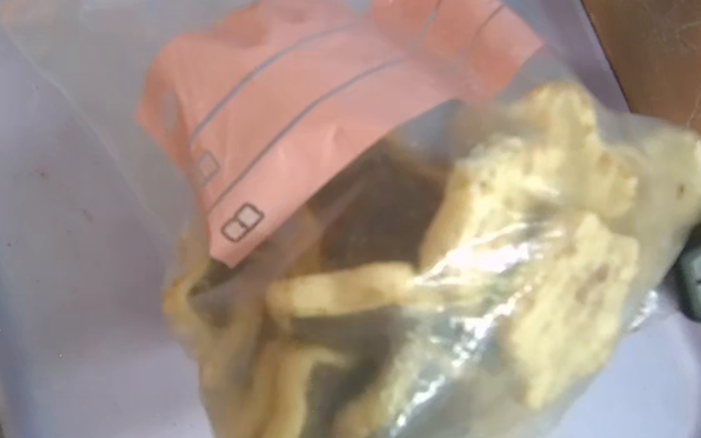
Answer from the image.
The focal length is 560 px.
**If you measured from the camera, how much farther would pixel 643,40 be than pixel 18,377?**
9.3 cm

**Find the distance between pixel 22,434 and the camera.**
14.2 cm

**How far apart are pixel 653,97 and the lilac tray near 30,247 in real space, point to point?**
23.0 cm

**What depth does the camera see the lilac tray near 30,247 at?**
15.4 cm

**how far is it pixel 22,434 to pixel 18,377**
1.4 cm

